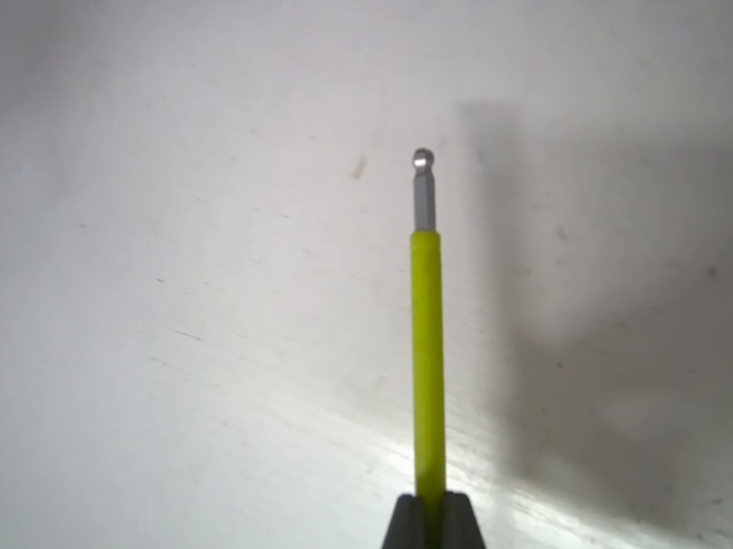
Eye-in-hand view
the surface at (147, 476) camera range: 20.0 centimetres.
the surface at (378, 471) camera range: 13.7 centimetres.
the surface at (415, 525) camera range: 8.0 centimetres.
